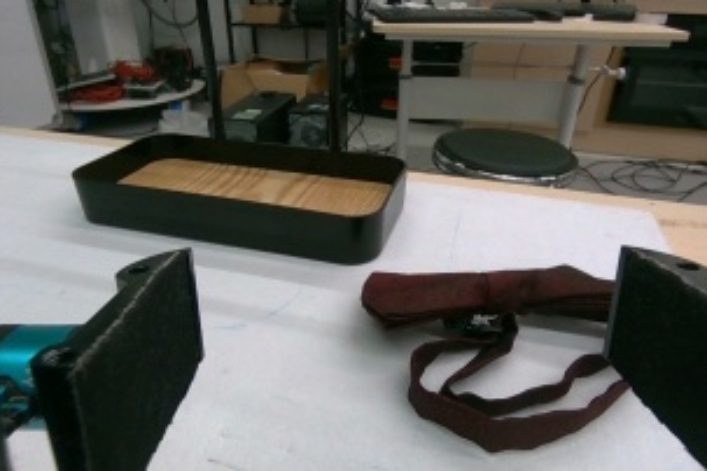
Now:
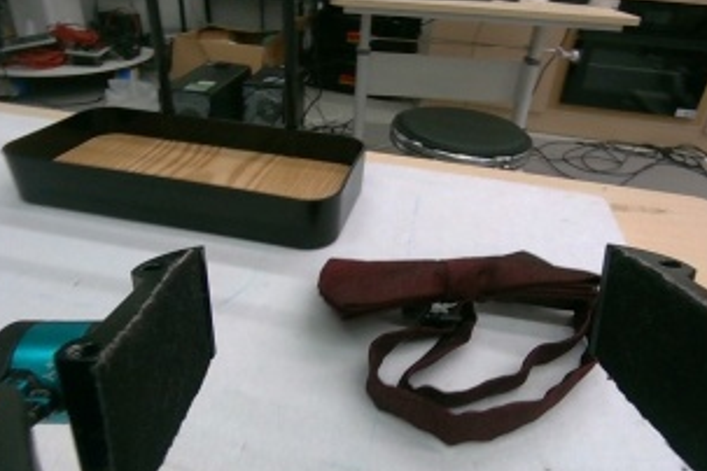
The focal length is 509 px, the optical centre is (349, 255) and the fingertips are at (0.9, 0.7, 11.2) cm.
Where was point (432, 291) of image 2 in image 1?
[472, 302]
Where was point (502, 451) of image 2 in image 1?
[545, 459]
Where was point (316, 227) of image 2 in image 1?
[359, 242]
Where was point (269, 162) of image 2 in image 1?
[314, 182]
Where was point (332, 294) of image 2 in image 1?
[374, 305]
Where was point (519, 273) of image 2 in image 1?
[560, 286]
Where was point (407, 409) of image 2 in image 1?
[448, 416]
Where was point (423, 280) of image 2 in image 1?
[464, 292]
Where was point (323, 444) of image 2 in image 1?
[366, 448]
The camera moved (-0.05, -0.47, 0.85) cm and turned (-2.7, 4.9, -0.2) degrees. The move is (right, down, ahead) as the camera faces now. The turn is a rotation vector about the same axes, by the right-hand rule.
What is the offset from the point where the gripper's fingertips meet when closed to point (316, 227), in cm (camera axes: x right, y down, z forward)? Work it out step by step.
In image 1: (359, 242)
Lens distortion: small
Without the rotation = (359, 242) rotated by (2.7, -4.9, 0.2) degrees = (315, 218)
Parallax in y = 218 - 227 = -9 px, too small to triangulate
Estimated depth: about 26.0 cm
Right of the camera = (x - centre x) * depth / focal length = (316 - 349) * 26.0 / 509 = -1.7 cm
Down from the camera = (y - centre y) * depth / focal length = (227 - 255) * 26.0 / 509 = -1.4 cm
From the fingertips = (right, down, depth) - fingertips = (-1.7, -1.4, 26.0) - (0.9, 0.7, 11.2) = (-2.6, -2.1, 14.8) cm
Would the fingertips close on that exact spot? no
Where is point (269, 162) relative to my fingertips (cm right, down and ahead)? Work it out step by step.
In image 1: (314, 182)
Lens distortion: small
Without the rotation = (314, 182) rotated by (2.7, -4.9, 0.2) degrees = (270, 156)
Parallax in y = 156 - 162 = -6 px, too small to triangulate
Estimated depth: about 33.3 cm
Right of the camera = (x - centre x) * depth / focal length = (269 - 349) * 33.3 / 509 = -5.2 cm
Down from the camera = (y - centre y) * depth / focal length = (162 - 255) * 33.3 / 509 = -6.1 cm
From the fingertips = (right, down, depth) - fingertips = (-5.2, -6.1, 33.3) - (0.9, 0.7, 11.2) = (-6.1, -6.8, 22.1) cm
Would the fingertips close on that exact spot? no
